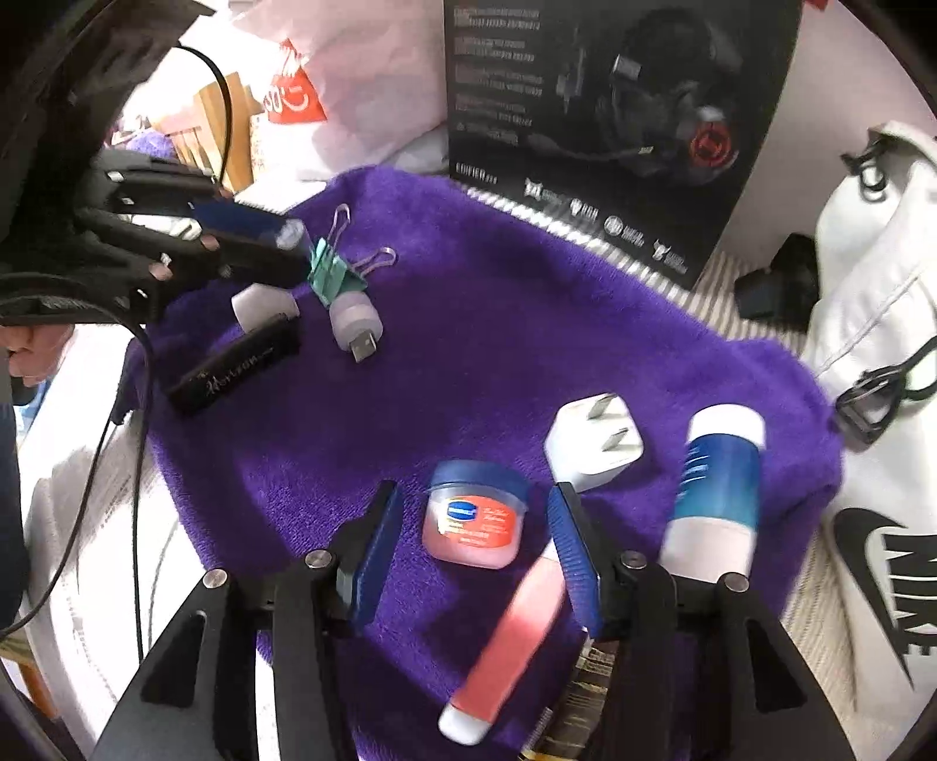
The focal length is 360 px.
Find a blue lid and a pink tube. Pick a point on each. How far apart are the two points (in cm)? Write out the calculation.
Blue lid: pixel (478, 475), depth ≈ 12.0 cm
Pink tube: pixel (515, 633), depth ≈ 10.1 cm
Gap across the image ≈ 5.3 cm
Depth gap = 12.0 - 10.1 = 1.9 cm
Distance = sqrt(gap across the image^2 + depth gap^2) = sqrt(5.3^2 + 1.9^2) = 5.6 cm
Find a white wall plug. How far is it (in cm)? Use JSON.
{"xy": [591, 445], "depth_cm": 11.6}
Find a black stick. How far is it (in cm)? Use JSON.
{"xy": [235, 369], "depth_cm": 15.3}
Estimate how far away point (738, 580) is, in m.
0.061
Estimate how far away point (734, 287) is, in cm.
20.7
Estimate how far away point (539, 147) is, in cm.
19.1
